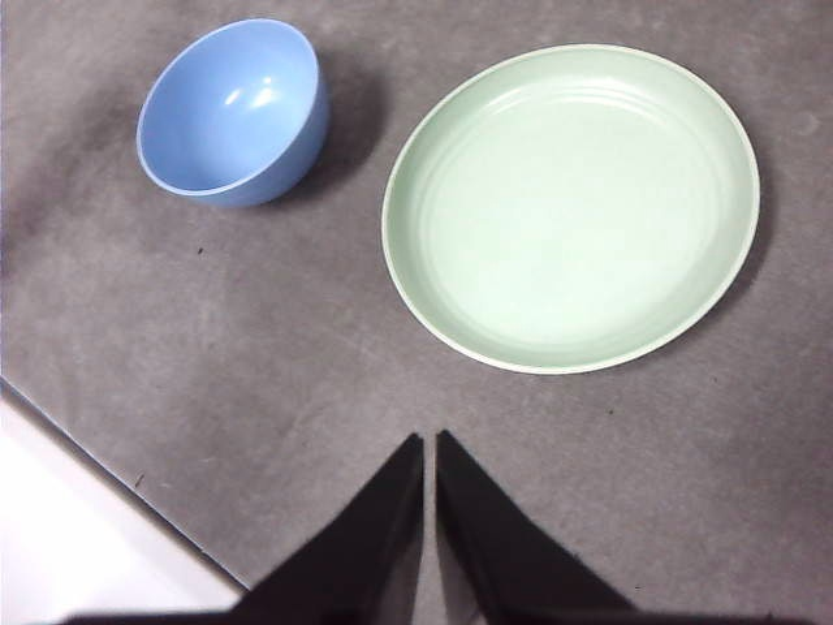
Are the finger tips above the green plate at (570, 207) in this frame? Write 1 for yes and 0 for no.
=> 0
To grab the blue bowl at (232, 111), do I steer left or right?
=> left
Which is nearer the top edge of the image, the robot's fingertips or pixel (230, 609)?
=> the robot's fingertips
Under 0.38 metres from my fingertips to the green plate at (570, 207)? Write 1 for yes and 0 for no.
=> 1
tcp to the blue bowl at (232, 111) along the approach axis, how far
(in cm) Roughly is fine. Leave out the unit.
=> 35
